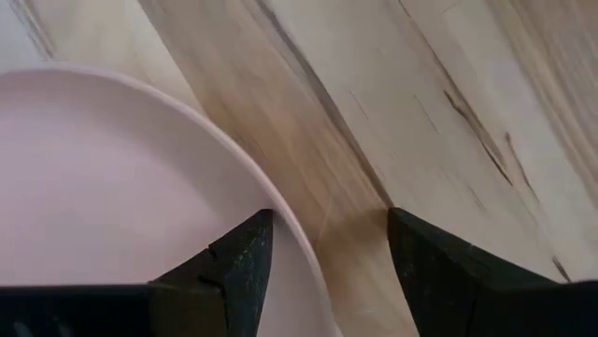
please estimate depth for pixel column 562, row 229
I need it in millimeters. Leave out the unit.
105
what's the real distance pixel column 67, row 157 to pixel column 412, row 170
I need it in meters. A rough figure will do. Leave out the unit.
0.14
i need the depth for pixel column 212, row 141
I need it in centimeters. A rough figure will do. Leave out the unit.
12
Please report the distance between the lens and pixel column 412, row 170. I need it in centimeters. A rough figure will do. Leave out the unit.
11
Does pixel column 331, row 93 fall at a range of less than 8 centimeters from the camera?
no
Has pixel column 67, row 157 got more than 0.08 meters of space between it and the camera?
yes
